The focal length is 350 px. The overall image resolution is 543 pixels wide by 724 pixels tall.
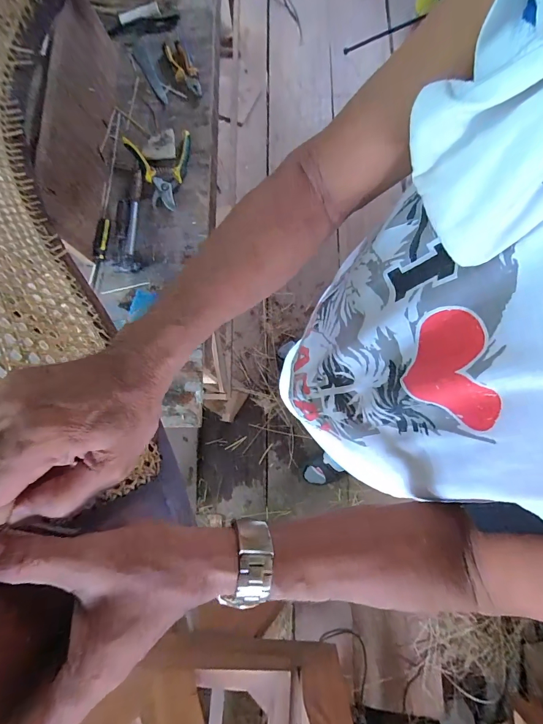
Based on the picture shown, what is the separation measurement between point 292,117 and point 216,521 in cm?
171.2

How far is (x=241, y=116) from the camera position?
1460mm

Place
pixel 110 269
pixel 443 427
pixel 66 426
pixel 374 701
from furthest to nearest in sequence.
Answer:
1. pixel 374 701
2. pixel 110 269
3. pixel 443 427
4. pixel 66 426

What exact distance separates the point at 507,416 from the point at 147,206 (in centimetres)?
74.3

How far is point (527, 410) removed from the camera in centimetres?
18.8

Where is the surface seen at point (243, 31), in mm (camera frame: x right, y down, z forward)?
(-127, -1510, 1589)

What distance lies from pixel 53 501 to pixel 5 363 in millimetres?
145

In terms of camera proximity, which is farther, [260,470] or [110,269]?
[260,470]

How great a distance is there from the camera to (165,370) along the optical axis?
24.7cm

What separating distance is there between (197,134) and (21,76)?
1.030ft

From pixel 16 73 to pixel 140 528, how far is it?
2.624ft

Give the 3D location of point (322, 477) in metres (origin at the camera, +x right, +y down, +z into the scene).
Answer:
(0.185, 0.423, 1.274)

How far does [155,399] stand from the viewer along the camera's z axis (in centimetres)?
24.1

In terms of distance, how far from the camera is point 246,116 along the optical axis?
1.47 meters

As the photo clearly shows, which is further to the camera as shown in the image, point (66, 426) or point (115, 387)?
point (115, 387)

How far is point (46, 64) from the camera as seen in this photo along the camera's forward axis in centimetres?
64.2

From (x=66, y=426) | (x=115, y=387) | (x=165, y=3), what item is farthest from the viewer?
(x=165, y=3)

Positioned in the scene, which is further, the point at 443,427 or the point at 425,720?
the point at 425,720

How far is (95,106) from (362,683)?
1818mm

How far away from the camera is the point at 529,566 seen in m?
0.23

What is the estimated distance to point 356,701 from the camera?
44.81 inches

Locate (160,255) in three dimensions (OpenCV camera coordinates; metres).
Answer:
(-0.225, -0.216, 0.708)

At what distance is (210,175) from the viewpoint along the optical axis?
2.467ft
